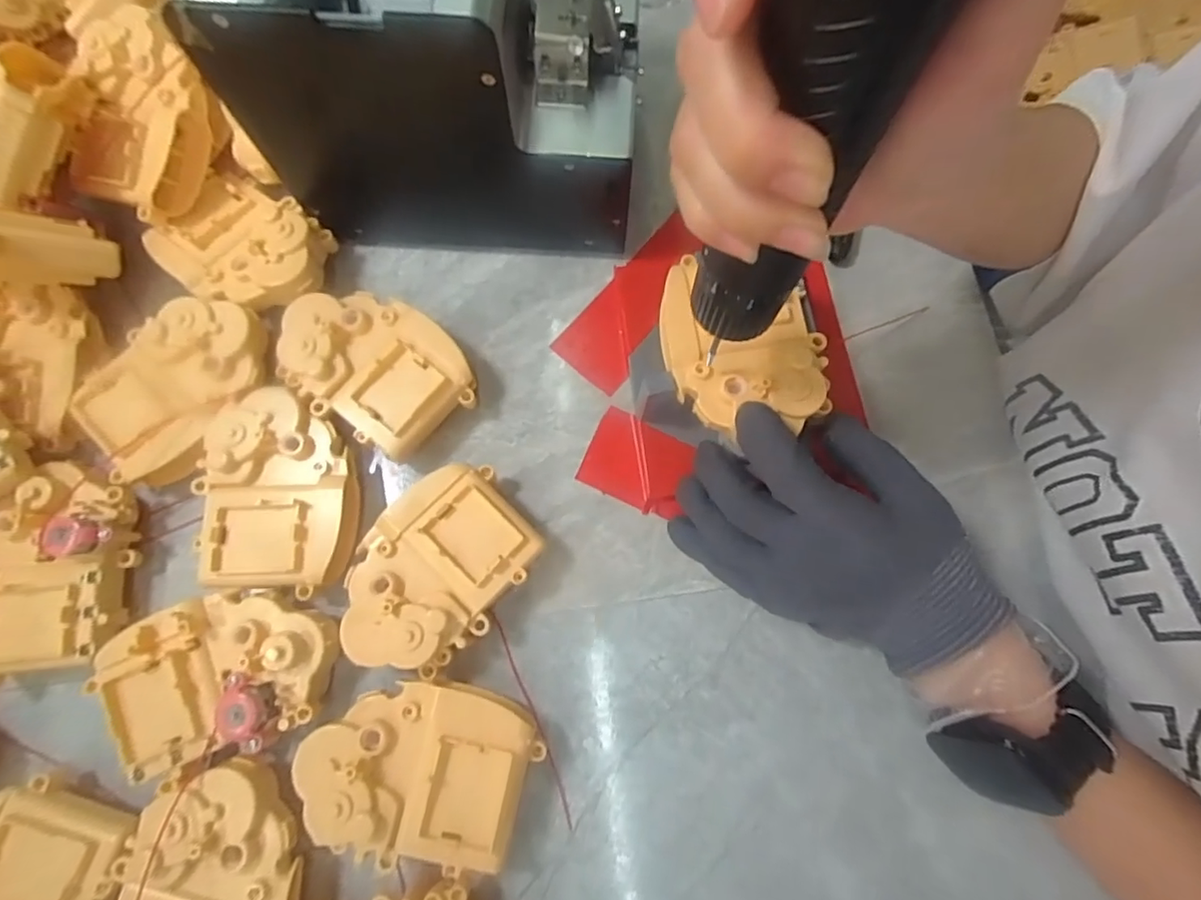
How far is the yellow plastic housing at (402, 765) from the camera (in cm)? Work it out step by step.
Edge pixels: (293, 757), (542, 757)
Real span ≈ 11.4 cm
Span in pixels = 542 - 293 = 249 px
Focal length ≈ 570 px
Distance from the camera = focal length × real span / span in pixels = 570 × 11.4 / 249 = 26.1 cm
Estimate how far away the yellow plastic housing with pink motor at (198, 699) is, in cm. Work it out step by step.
Edge pixels: (91, 691), (337, 622)
Real span ≈ 12.2 cm
Span in pixels = √((337 - 91)² + (691 - 622)²) = 255 px
Distance from the camera = focal length × real span / span in pixels = 570 × 12.2 / 255 = 27.3 cm
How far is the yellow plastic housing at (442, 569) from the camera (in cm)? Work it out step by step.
Edge pixels: (492, 471), (351, 662)
Real span ≈ 11.8 cm
Span in pixels = √((492 - 351)² + (662 - 471)²) = 237 px
Distance from the camera = focal length × real span / span in pixels = 570 × 11.8 / 237 = 28.4 cm
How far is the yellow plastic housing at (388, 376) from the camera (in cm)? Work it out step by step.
Edge pixels: (291, 302), (445, 418)
Real span ≈ 10.5 cm
Span in pixels = √((445 - 291)² + (418 - 302)²) = 193 px
Distance from the camera = focal length × real span / span in pixels = 570 × 10.5 / 193 = 31.0 cm
